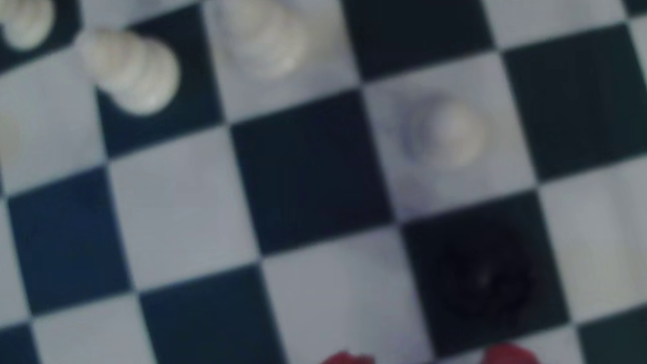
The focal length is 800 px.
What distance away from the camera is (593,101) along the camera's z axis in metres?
0.20

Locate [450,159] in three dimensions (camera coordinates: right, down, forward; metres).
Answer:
(0.030, -0.005, 0.188)

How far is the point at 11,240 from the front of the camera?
0.21m

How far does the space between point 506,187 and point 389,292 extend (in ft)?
0.13

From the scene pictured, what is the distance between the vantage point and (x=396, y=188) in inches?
8.01

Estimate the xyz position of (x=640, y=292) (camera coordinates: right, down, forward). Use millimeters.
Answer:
(82, 29, 193)

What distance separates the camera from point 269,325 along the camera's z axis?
0.670ft

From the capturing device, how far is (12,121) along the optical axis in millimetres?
219

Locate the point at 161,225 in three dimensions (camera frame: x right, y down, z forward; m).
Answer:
(-0.044, 0.011, 0.210)

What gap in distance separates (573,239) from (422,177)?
42mm

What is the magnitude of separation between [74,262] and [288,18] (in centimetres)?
8.9

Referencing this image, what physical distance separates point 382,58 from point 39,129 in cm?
10.1

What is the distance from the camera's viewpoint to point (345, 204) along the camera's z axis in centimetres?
20.5

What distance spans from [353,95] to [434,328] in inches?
2.51

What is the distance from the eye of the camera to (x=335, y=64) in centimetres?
20.8

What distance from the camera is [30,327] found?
8.37 inches

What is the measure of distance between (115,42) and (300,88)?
5.3 centimetres

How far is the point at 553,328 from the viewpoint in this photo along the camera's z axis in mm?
195
